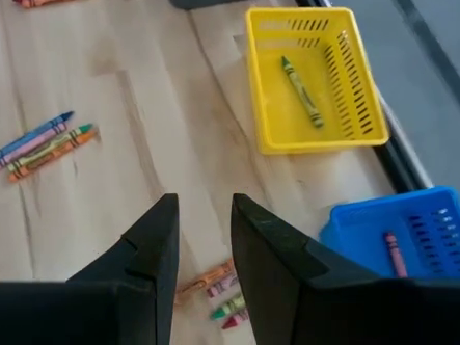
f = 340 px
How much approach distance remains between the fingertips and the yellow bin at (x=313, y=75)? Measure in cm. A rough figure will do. ~29 centimetres.
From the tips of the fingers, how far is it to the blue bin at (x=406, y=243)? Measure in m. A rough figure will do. ~0.30 metres.
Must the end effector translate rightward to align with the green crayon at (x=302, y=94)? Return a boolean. True
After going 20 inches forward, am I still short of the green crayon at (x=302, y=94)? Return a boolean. False
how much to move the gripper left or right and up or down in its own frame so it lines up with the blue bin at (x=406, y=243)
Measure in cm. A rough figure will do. Right by 20 centimetres / down by 13 centimetres.
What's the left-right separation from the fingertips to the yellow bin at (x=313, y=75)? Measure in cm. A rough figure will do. Right by 14 centimetres.
